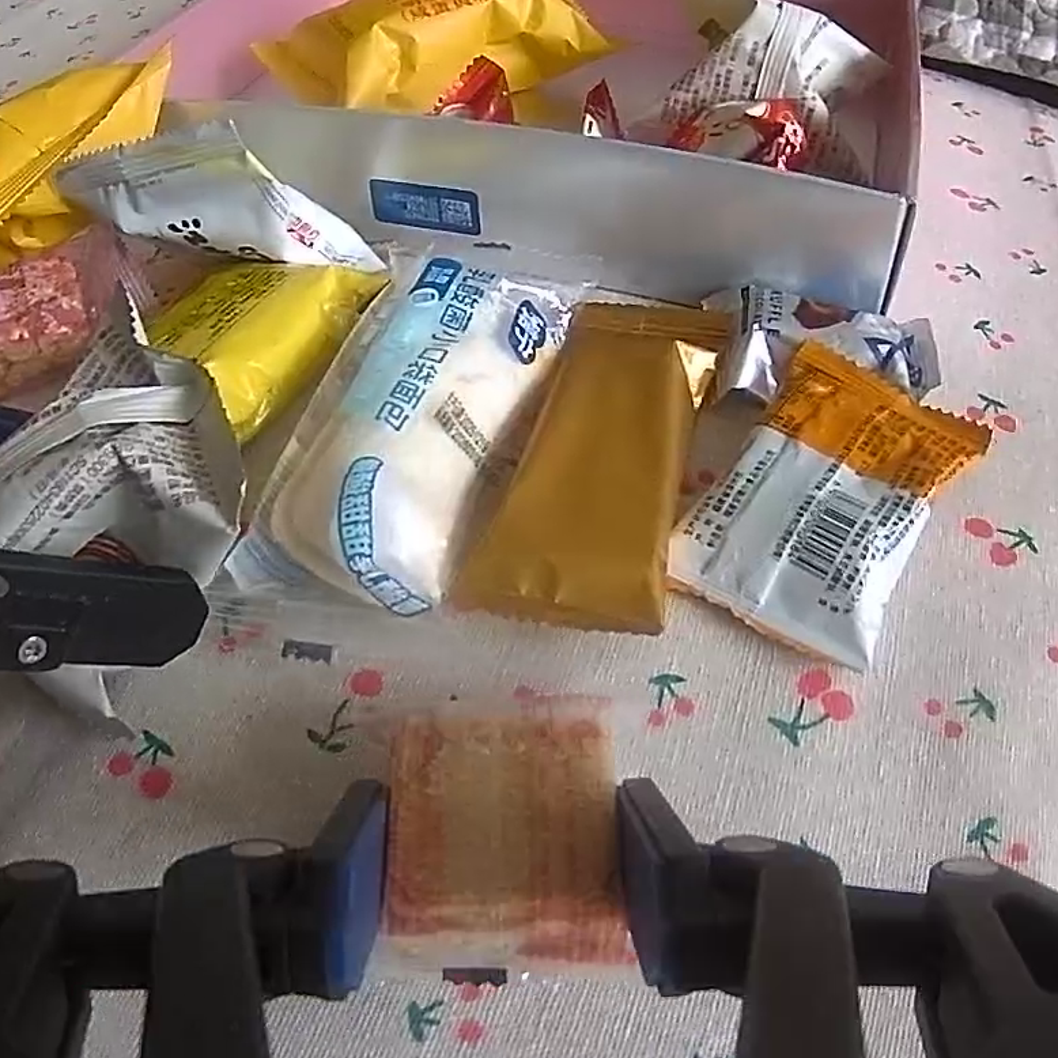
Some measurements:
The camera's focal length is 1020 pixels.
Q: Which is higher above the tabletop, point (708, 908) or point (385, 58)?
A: Point (708, 908)
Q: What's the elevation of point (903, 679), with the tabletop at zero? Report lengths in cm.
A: 0.0 centimetres
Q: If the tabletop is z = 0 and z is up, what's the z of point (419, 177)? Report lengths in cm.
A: 2.9 centimetres
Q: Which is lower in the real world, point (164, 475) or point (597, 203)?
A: Point (597, 203)
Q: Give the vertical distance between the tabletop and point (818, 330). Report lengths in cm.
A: 1.8 centimetres
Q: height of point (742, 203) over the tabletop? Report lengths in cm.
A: 3.6 centimetres
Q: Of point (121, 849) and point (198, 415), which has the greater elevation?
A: Point (198, 415)
